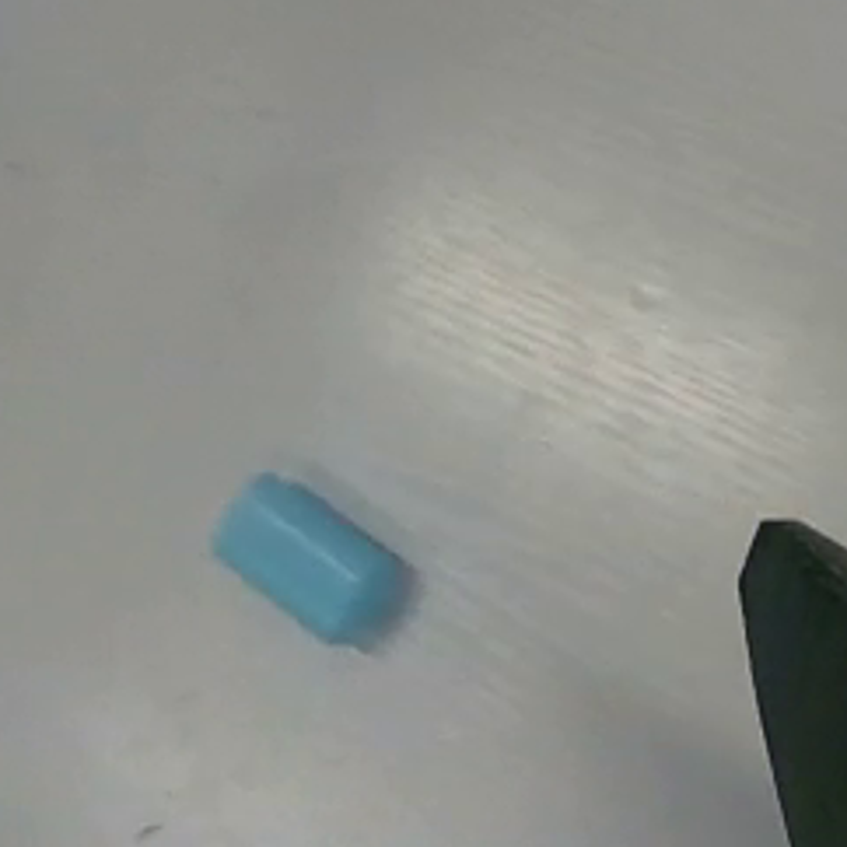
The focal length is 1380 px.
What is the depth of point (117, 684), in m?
0.34
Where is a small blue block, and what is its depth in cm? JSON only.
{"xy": [278, 540], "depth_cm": 31.2}
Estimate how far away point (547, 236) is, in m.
0.31
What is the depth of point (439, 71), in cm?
32.9
